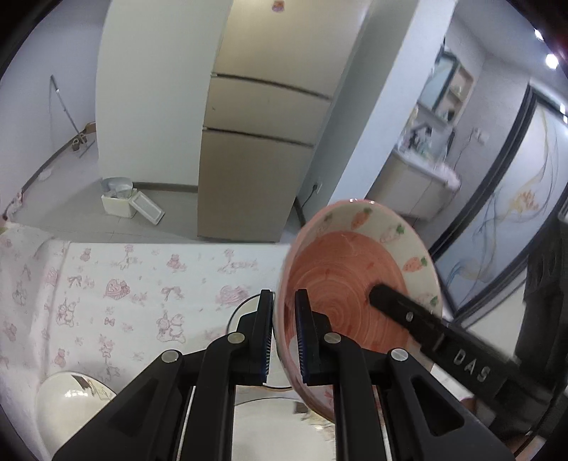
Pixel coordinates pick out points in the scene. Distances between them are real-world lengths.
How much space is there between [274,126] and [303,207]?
890mm

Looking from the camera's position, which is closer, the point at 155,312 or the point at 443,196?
the point at 155,312

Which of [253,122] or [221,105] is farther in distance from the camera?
[253,122]

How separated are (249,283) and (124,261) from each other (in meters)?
0.230

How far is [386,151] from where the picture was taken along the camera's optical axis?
109.0 cm

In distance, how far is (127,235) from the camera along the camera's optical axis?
1.134 m

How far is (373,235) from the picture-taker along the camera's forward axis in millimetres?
133

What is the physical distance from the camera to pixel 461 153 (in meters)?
1.367

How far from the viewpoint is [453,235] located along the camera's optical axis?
156.0 centimetres

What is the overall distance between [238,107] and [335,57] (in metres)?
0.455

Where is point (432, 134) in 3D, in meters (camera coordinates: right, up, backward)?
(1.314, 0.926, -1.425)

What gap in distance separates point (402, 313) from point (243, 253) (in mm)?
323

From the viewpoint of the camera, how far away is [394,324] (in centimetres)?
13.2

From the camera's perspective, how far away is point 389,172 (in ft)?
4.105

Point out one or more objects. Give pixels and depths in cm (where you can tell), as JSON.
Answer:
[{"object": "table", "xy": [124, 284], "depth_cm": 28.2}, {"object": "beige fridge", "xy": [263, 142], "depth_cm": 88.9}, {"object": "white plate", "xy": [270, 422], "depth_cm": 19.5}, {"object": "white bin", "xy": [119, 202], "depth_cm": 109.6}, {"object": "white bowl", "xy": [71, 408]}, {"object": "pink bowl", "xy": [348, 270], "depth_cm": 14.4}]

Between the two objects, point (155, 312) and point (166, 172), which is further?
point (166, 172)

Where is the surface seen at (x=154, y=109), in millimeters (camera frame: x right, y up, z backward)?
(-843, 844, -1051)

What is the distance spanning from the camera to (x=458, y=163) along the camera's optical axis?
1416 mm
